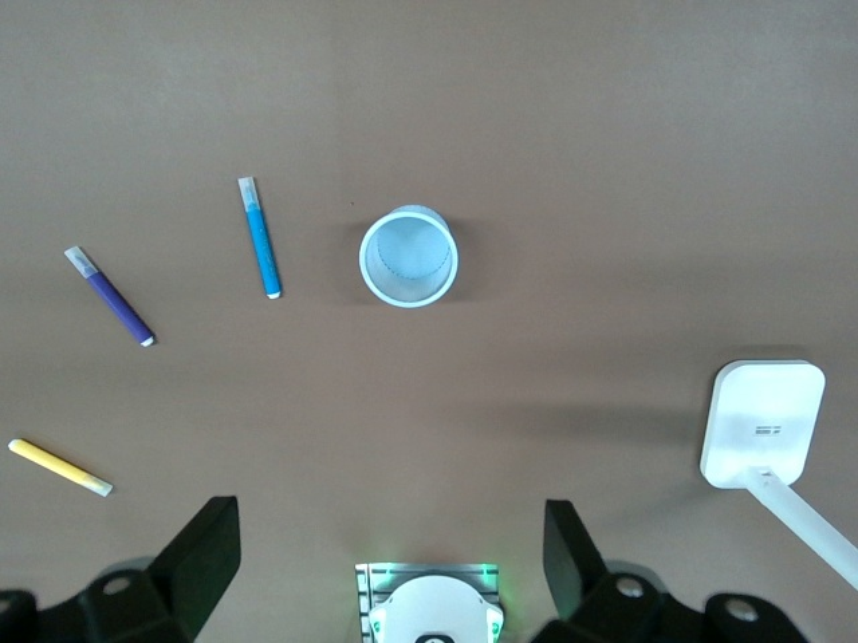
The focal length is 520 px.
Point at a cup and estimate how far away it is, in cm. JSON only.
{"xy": [409, 253], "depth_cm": 56.5}
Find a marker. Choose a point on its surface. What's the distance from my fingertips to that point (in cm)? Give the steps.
Where the fingertips would meet: at (398, 512), depth: about 16.4 cm
Marker: at (97, 280), depth: about 57.9 cm
Ahead = object depth - fingertip depth = 57.9 - 16.4 = 41.5 cm
Right of the fingertips: about -36.6 cm
Down from the fingertips: about -10.8 cm
Distance = sqrt(ahead^2 + right^2 + down^2) = sqrt(41.5^2 + (-36.6)^2 + (-10.8)^2) = 56.4 cm
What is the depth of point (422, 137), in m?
0.53
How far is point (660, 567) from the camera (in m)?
0.70
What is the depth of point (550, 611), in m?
0.73
